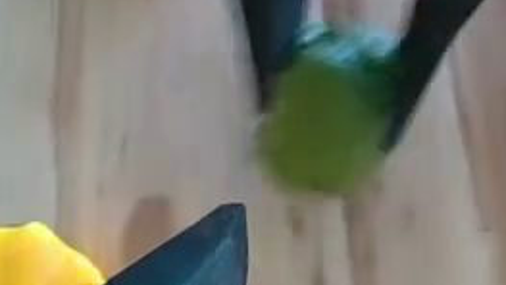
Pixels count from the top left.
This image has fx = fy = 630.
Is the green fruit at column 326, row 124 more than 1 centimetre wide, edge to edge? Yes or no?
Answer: Yes.
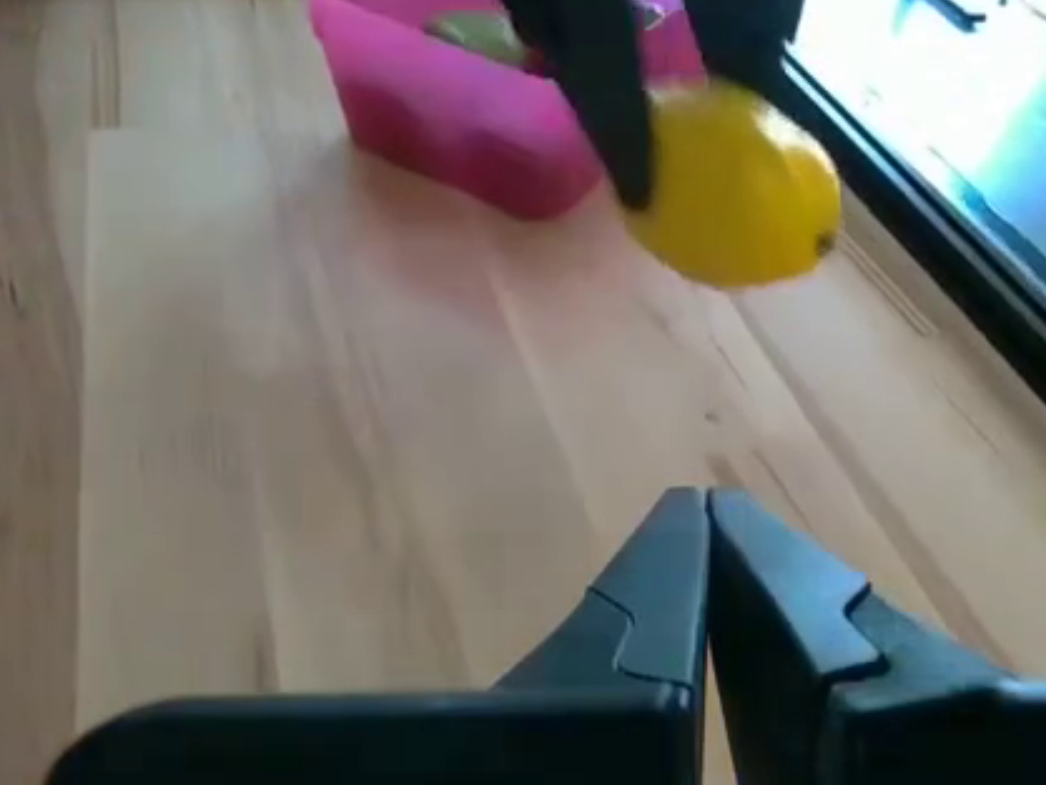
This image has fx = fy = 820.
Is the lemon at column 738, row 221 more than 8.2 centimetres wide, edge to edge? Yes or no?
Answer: No.
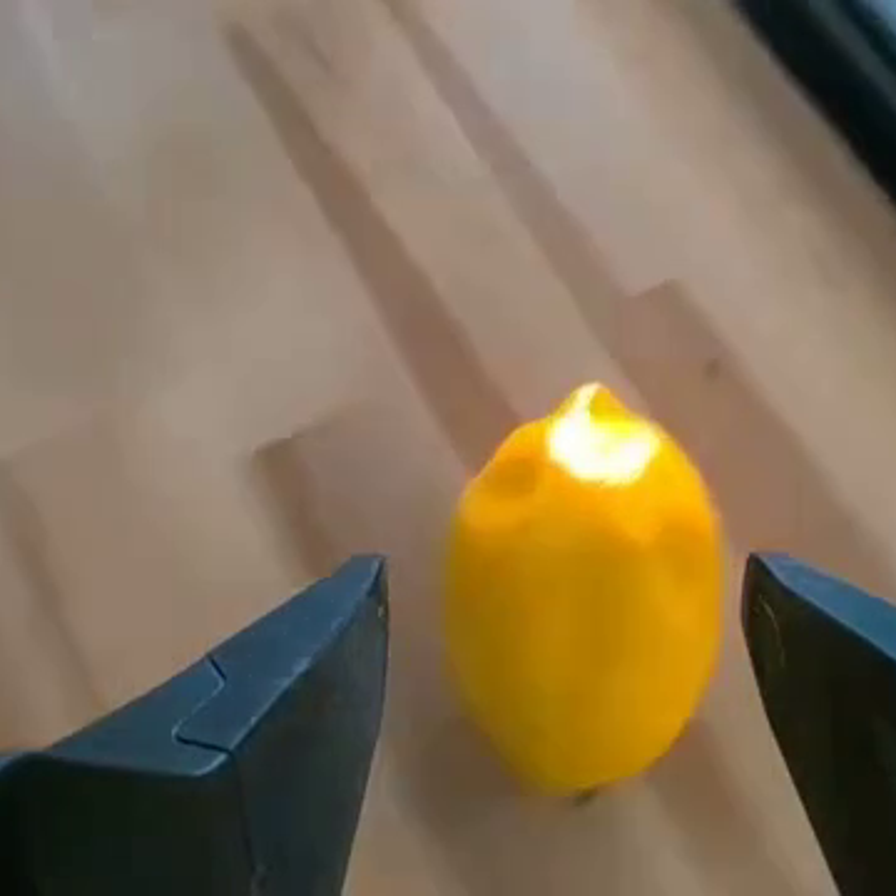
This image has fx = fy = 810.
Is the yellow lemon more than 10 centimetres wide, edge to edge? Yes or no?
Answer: No.
